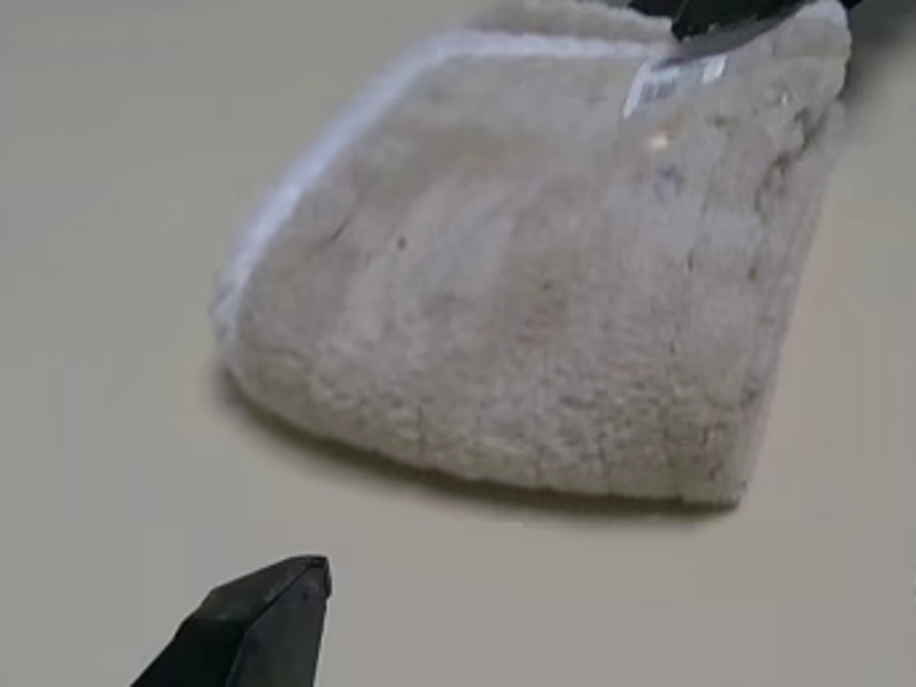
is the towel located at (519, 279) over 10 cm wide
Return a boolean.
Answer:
true
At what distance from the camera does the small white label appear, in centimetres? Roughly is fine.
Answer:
27 cm
